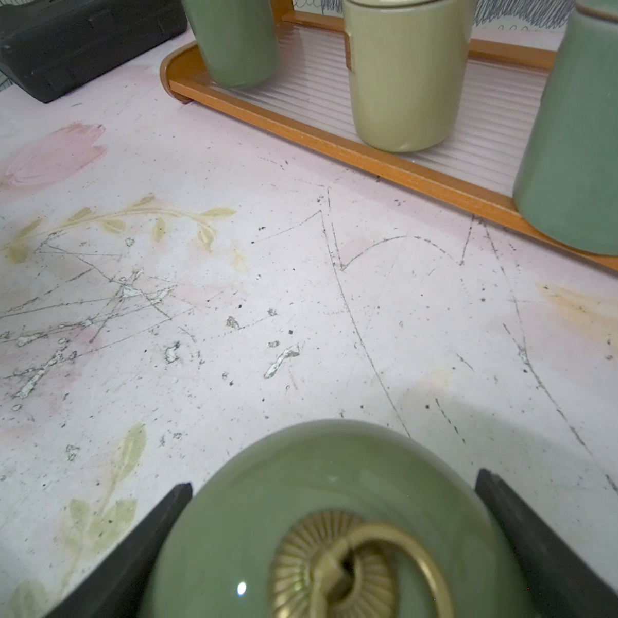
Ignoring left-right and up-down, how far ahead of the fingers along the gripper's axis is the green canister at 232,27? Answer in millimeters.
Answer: Looks like 302 mm.
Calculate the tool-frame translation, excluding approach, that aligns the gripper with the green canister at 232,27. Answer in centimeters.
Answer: Shift 8.9 cm to the left and 15.2 cm up.
